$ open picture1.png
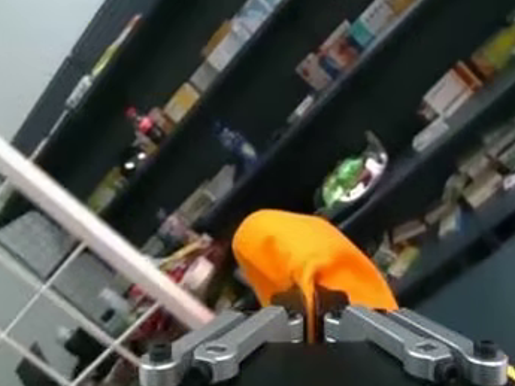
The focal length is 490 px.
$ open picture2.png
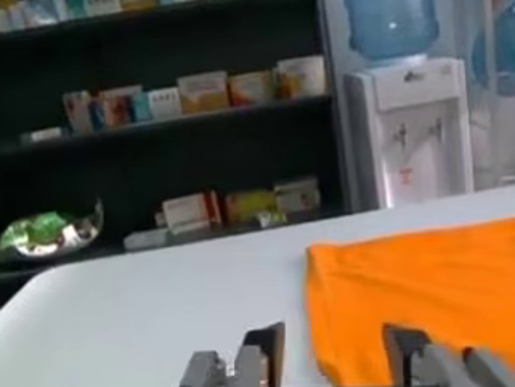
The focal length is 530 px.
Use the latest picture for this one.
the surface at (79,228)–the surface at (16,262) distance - 0.2 m
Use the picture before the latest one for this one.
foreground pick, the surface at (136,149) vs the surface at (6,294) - The surface at (136,149)
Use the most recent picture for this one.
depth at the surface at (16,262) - 1.7 m
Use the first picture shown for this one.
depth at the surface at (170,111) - 1.8 m
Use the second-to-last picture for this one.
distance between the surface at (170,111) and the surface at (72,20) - 0.5 m
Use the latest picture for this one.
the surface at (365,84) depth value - 1.4 m
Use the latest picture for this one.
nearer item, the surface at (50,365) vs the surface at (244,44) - The surface at (50,365)
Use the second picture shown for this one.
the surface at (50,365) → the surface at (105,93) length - 1.5 m
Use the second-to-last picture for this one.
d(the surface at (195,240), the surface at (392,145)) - 0.8 m
